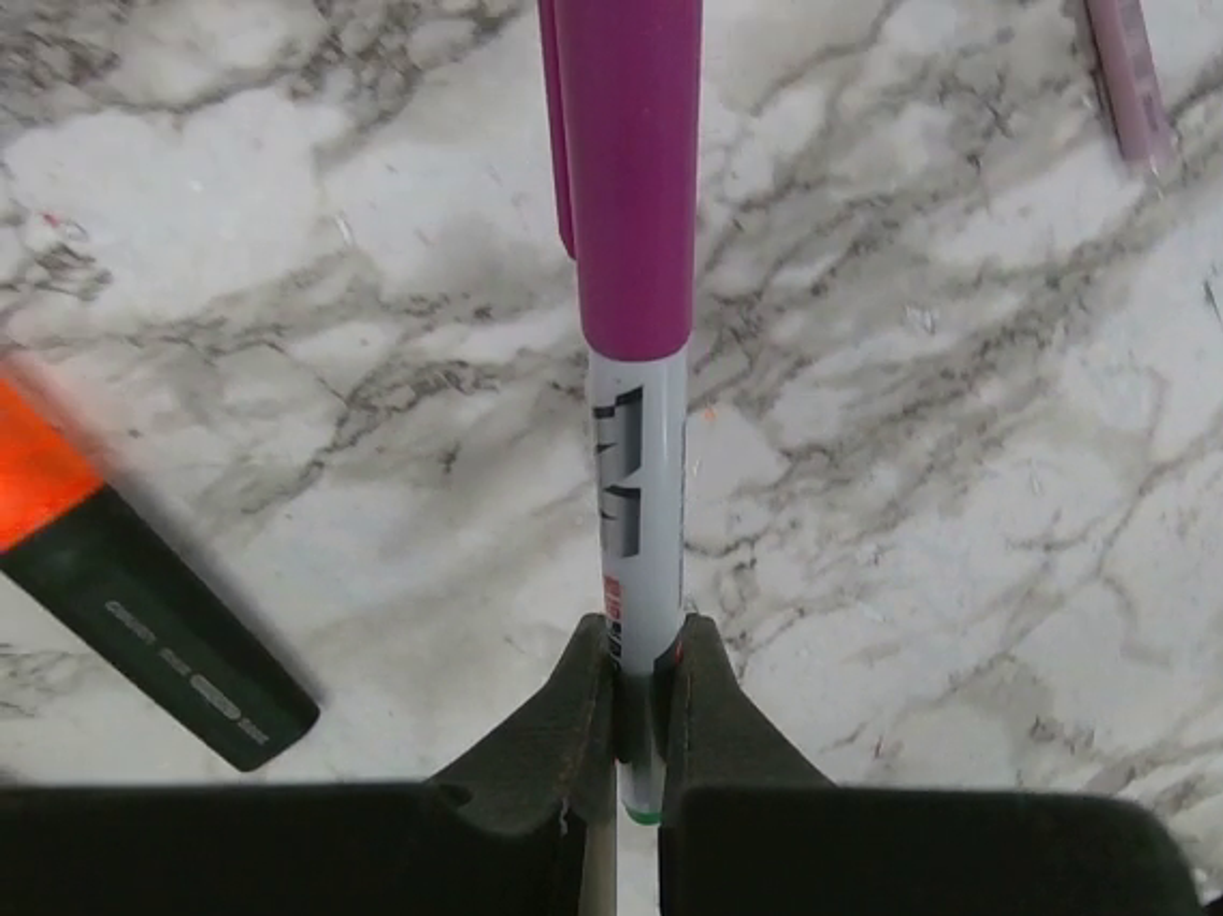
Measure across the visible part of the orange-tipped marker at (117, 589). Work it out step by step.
Real size: about 2.6 cm
Endpoints: (72, 631), (167, 544)
Apparent size = sqrt((167 - 72)^2 + (631 - 544)^2) = 129 px
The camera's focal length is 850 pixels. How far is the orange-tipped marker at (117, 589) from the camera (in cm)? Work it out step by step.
Depth = focal length * real size / apparent size = 850 * 2.6 / 129 = 17.1 cm
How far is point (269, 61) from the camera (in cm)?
17.3
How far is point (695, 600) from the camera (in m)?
0.24
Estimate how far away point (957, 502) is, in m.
0.25
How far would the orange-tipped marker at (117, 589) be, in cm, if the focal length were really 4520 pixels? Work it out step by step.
Depth = focal length * real size / apparent size = 4520 * 2.6 / 129 = 91.1 cm
